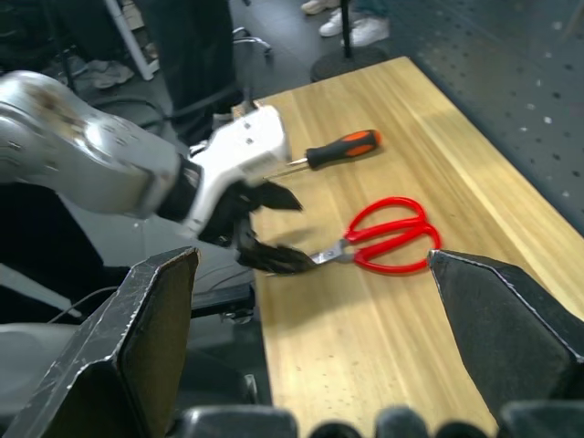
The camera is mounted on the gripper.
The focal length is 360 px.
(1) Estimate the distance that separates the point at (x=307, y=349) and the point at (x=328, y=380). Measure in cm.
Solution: 3.0 centimeters.
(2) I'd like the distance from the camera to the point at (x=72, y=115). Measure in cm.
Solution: 23.0 centimeters.
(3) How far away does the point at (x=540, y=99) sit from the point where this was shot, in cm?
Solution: 32.5 centimeters.
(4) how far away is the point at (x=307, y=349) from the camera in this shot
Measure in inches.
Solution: 11.4 inches.
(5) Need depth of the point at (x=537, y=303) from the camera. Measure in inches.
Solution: 2.6 inches.
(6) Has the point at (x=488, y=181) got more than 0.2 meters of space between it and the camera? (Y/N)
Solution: Y.
